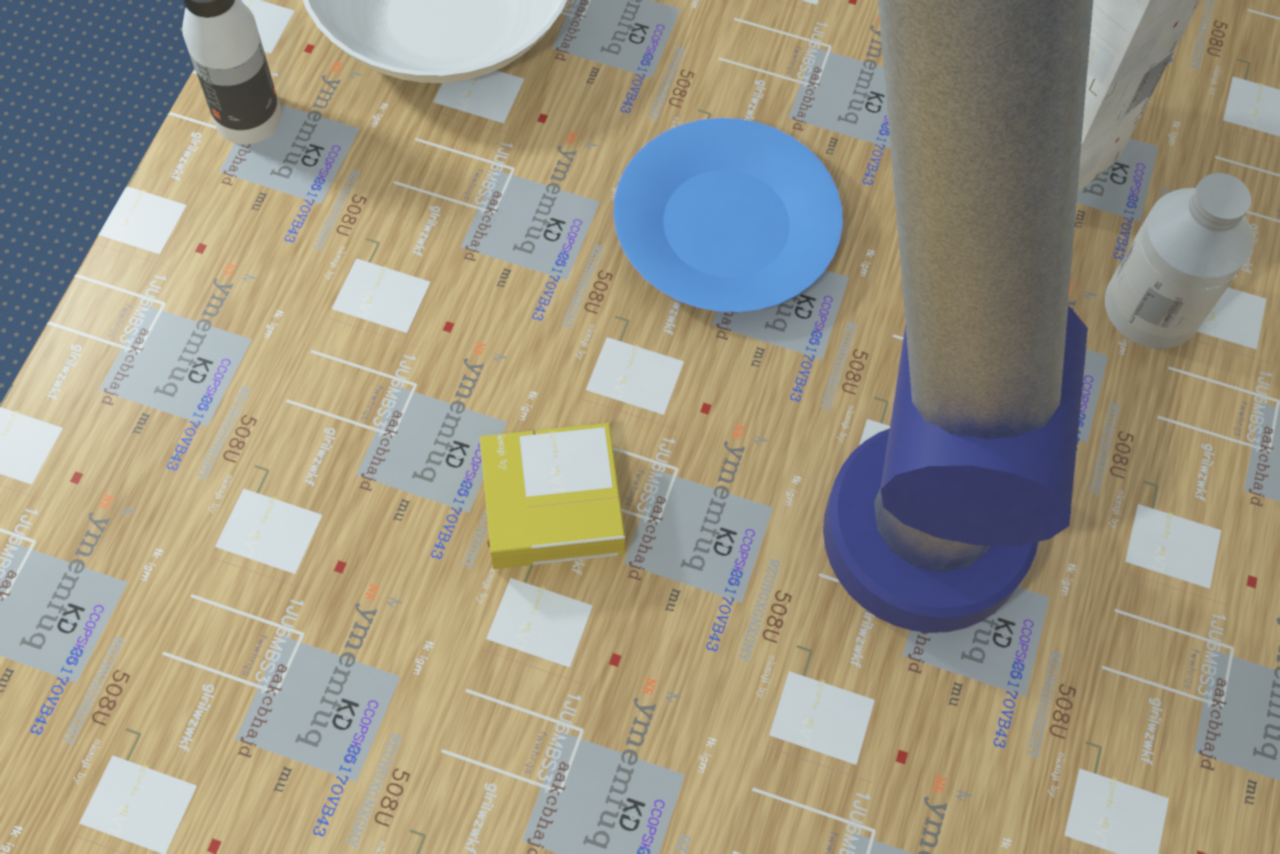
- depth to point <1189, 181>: 40.4 in.
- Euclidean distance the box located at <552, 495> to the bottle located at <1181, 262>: 14.8 in.
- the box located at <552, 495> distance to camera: 35.1 in.
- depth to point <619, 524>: 34.8 in.
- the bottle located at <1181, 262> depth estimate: 35.3 in.
